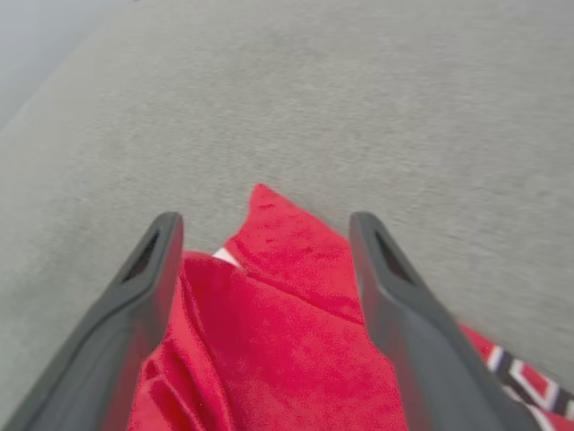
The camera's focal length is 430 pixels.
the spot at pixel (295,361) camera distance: 20 centimetres
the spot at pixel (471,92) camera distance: 27 centimetres
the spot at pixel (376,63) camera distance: 32 centimetres
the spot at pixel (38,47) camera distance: 77 centimetres
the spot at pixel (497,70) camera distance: 28 centimetres
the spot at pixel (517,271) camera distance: 21 centimetres
